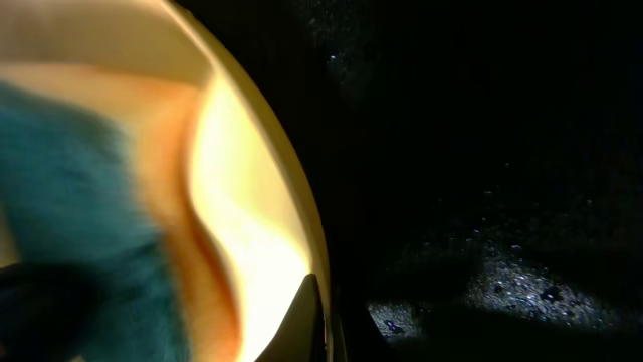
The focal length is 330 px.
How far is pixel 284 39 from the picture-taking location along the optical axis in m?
0.082

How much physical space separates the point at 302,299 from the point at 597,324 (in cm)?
6.7

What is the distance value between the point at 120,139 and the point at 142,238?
1.57 inches

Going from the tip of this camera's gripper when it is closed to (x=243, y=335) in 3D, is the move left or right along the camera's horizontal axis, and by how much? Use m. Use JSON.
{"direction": "left", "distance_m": 0.028}

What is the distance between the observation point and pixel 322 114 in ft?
0.275

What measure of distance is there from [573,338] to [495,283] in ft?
0.068

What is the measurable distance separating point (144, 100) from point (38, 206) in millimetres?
73

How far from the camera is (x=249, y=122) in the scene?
0.098m

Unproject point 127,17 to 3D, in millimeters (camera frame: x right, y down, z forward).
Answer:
(-62, -52, 104)

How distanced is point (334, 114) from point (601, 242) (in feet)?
0.212

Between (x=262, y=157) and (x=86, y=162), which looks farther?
(x=86, y=162)

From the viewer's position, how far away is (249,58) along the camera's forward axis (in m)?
0.088

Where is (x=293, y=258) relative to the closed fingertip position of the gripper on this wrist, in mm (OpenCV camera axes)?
(-8, -9, 11)

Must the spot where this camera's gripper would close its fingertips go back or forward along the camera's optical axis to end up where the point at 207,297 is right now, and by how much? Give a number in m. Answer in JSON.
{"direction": "forward", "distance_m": 0.030}

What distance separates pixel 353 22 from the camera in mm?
74

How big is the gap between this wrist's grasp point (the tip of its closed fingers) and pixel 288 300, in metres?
0.018

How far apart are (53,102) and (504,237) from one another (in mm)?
156

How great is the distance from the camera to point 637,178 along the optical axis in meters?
0.062

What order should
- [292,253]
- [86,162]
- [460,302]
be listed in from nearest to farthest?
[460,302] → [292,253] → [86,162]

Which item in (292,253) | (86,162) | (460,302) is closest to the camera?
(460,302)

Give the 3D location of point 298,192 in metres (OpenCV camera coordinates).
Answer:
(-0.006, 0.004, 0.097)

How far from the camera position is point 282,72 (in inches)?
3.33

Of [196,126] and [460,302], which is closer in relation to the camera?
[460,302]

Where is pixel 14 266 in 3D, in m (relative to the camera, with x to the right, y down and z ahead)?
(-0.137, 0.039, 0.146)

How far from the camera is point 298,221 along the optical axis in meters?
0.100

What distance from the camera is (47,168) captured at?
130 mm

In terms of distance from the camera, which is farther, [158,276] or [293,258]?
[158,276]
